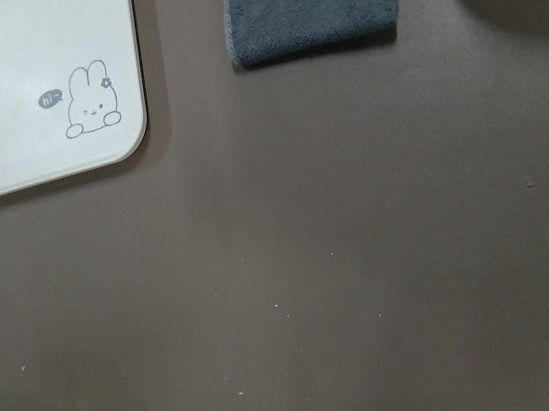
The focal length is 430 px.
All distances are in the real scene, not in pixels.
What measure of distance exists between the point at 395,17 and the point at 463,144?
0.316 ft

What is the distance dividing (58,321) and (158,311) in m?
0.10

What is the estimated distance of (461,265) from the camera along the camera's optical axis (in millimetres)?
272

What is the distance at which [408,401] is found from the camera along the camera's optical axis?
27.7cm

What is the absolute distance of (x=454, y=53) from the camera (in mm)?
281

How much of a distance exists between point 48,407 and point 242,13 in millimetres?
370

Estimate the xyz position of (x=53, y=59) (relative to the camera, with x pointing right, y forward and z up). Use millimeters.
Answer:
(-206, 394, 136)

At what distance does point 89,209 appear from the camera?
371mm

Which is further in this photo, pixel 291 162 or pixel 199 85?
pixel 199 85

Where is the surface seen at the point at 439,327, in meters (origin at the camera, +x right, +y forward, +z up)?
(0.105, 0.274, -0.078)

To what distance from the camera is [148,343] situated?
0.34m

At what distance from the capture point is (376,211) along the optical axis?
291 mm

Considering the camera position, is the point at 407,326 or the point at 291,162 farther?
the point at 291,162

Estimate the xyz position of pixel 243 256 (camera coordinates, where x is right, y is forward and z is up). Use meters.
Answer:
(-0.024, 0.321, -0.039)

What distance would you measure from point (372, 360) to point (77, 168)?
0.937ft

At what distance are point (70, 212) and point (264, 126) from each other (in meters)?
0.19

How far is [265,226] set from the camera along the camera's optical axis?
0.32 meters

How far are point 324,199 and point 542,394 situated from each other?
0.18 metres

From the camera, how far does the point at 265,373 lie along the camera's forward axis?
31.0 centimetres

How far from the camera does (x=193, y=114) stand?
1.124 feet

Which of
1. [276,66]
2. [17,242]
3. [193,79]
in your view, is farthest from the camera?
[17,242]

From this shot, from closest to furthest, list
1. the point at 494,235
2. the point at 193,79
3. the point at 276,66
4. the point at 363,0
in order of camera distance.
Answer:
the point at 494,235 < the point at 363,0 < the point at 276,66 < the point at 193,79

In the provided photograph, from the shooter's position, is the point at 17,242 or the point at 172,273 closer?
the point at 172,273
